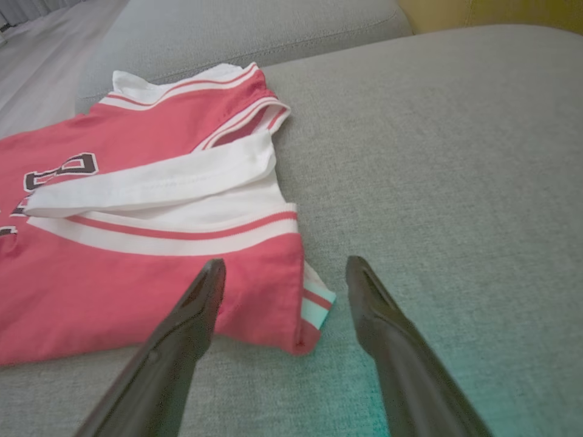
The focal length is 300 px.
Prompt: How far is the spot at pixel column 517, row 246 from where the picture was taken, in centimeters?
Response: About 13 cm

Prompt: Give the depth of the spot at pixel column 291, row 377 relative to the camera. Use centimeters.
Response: About 11 cm

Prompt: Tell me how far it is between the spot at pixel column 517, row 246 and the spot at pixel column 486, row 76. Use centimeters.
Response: About 16 cm

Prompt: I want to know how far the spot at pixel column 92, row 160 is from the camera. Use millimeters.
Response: About 212 mm

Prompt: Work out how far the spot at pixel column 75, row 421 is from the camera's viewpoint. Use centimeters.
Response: About 11 cm

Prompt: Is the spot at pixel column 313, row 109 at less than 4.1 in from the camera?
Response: No

